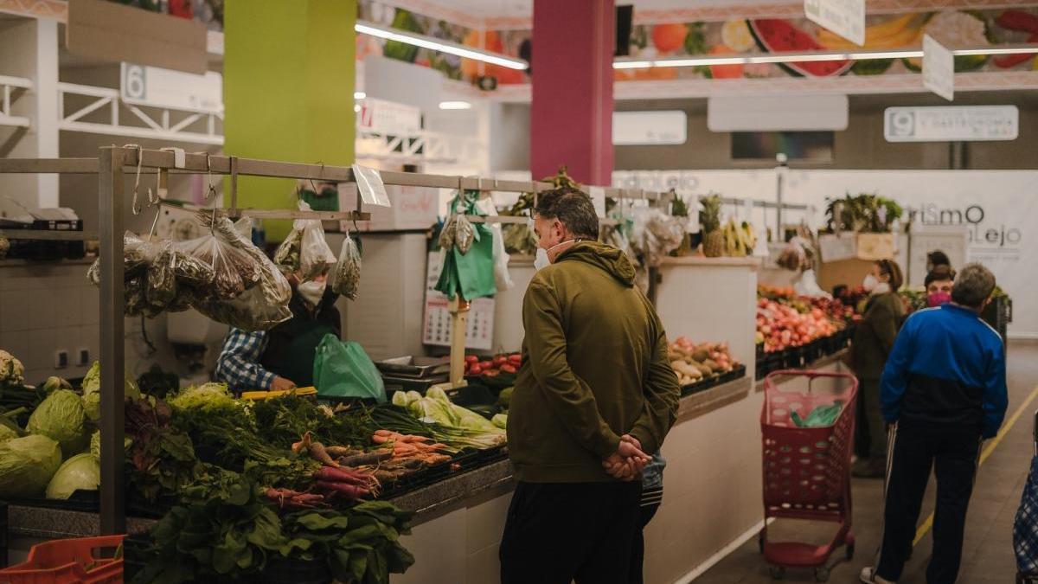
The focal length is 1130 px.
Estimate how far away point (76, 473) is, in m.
3.590
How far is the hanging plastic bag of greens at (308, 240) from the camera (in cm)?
442.2
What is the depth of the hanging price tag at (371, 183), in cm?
433.2
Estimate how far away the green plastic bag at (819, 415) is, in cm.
646.5
